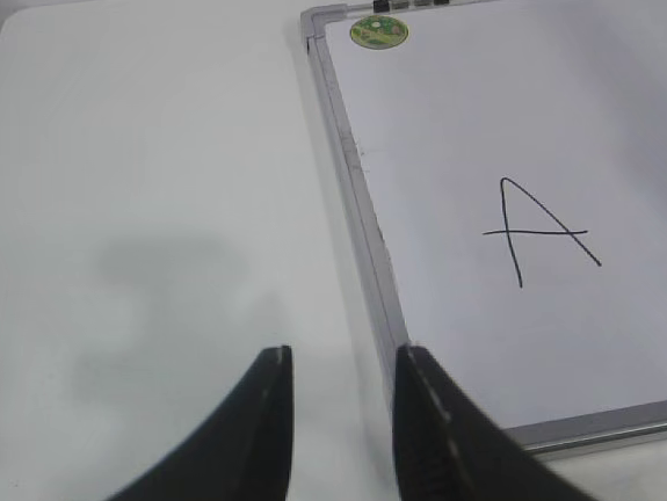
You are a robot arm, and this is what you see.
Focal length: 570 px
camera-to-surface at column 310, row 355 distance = 0.35 m
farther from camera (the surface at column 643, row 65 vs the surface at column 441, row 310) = The surface at column 643, row 65
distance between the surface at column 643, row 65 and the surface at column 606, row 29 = 0.06 m
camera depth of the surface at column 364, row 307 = 0.37 m
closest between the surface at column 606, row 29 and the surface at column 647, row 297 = The surface at column 647, row 297
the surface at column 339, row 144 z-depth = 0.46 m
